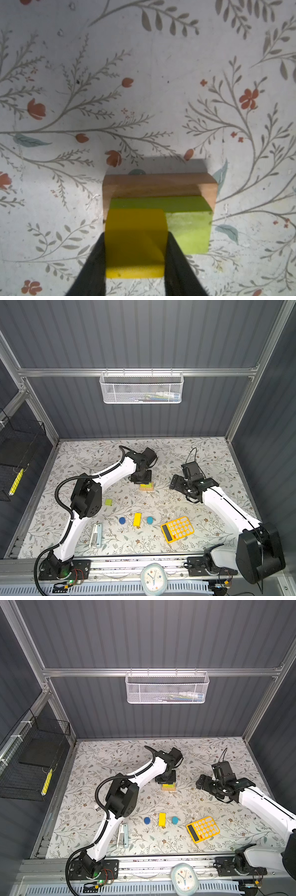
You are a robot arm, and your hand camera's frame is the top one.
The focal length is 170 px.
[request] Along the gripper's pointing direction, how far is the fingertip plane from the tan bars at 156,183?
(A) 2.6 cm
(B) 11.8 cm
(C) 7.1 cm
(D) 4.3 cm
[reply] A
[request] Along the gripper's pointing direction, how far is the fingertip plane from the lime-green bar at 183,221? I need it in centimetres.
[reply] 0.7 cm.
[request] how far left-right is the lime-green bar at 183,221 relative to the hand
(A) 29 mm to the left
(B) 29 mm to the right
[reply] B
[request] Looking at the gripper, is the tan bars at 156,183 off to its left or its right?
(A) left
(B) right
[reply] B
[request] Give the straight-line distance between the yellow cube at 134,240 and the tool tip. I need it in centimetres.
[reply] 1.5 cm.
